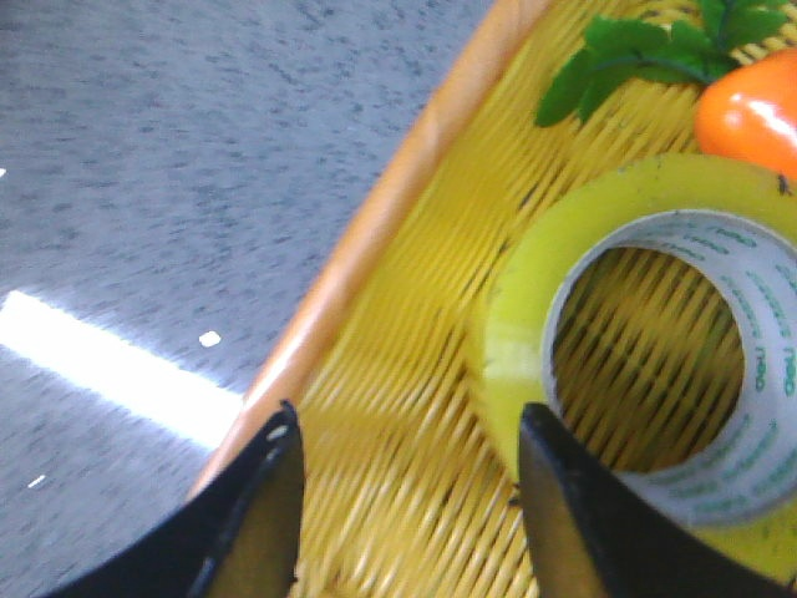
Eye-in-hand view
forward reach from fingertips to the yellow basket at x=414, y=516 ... 6.2 cm
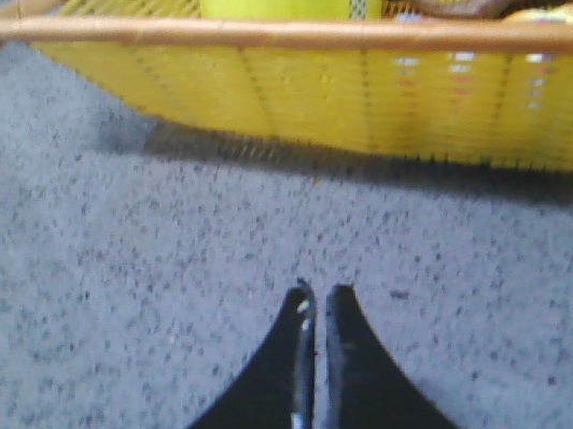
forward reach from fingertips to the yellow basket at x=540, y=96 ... 7.2 cm
